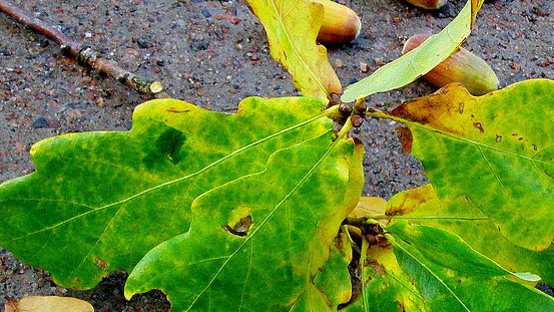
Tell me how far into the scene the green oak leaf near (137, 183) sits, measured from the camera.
31 centimeters or so.

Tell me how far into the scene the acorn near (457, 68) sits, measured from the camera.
39 centimeters or so.

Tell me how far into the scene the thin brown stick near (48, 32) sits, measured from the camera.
39 centimeters or so.

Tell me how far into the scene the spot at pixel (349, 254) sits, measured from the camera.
32 centimeters or so.

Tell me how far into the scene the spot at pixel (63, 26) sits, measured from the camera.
40 centimeters or so.

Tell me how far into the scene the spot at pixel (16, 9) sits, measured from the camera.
40 centimeters or so.

